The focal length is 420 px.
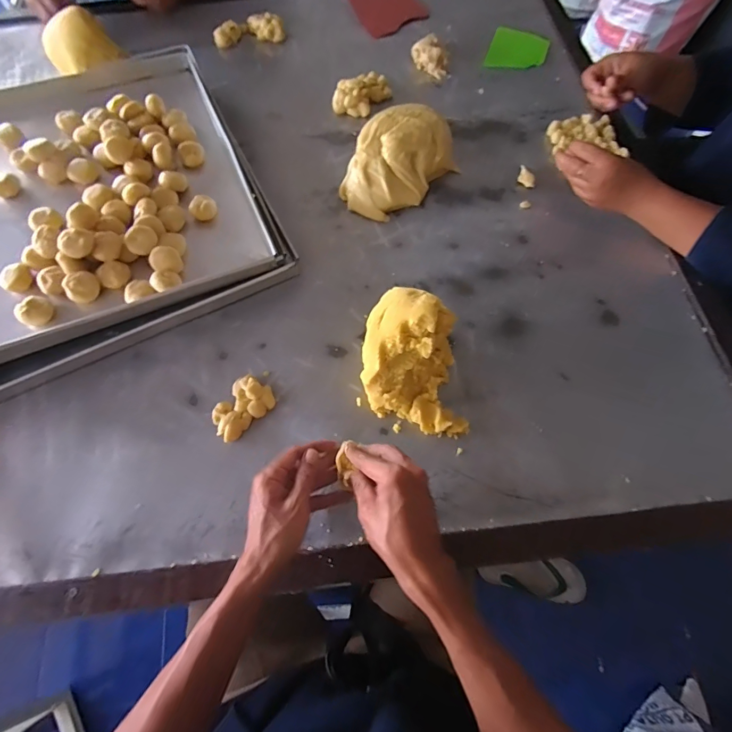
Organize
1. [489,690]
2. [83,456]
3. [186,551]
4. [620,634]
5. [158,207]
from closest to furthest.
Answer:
1. [489,690]
2. [186,551]
3. [83,456]
4. [158,207]
5. [620,634]

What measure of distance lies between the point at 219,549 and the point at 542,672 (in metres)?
0.935

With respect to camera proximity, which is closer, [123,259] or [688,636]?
[123,259]

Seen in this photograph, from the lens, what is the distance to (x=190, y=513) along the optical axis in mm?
493

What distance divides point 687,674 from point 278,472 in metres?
1.186

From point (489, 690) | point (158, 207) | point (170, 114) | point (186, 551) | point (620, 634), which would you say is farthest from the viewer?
point (620, 634)

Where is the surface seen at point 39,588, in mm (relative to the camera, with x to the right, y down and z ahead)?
(-355, 242, 457)

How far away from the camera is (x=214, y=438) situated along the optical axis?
52.5cm

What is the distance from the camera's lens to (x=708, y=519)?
104.1 cm

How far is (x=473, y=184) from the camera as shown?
682 millimetres

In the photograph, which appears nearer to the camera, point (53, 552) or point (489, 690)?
point (489, 690)

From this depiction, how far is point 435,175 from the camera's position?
0.673 meters

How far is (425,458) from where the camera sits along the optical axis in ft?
1.678

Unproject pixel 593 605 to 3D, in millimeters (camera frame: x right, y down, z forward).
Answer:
(560, 588, 1031)

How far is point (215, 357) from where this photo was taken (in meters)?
0.574

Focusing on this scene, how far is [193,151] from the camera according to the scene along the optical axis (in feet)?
2.186

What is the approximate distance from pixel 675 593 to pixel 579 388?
856mm

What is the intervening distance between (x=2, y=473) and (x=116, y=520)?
0.562 feet

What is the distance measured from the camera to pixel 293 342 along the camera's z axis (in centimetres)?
58.0

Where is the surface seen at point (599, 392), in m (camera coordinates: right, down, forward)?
(0.299, 0.034, 0.535)

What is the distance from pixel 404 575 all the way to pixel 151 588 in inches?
11.42

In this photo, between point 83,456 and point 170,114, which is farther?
point 170,114

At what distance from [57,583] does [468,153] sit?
32.16 inches
